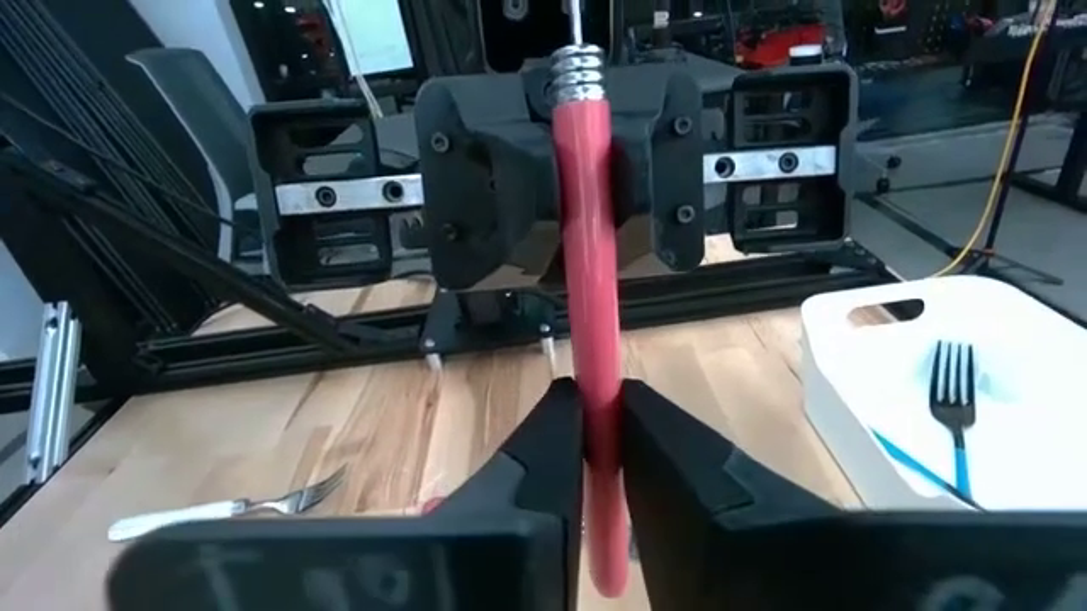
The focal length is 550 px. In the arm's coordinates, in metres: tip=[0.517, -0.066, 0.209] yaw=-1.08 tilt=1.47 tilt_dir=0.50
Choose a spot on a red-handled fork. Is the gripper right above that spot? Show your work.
Red-handled fork: at (583, 255)
Spot straight below the gripper: (607, 399)
Gap right in the picture ≈ -0.001 m
Gap up in the picture ≈ 0.002 m
Picture right, in the arm's axes = (cos(yaw), sin(yaw)) = (cos(-1.08), sin(-1.08)) = (0.471, -0.882)
Picture up, in the arm's axes = (-sin(yaw), cos(yaw)) = (0.882, 0.471)
Move = gap right · picture right + gap up · picture up = -0.001 · (0.471, -0.882) + 0.002 · (0.882, 0.471) = (0.001, 0.002) m
Target = tip + move = (0.517, -0.066) + (0.001, 0.002) = (0.518, -0.064) m
Length of the move = √(0.001² + 0.002²) = 0.002 m
Lined up (within 0.02 m)? 0.002 < 0.02, so yes
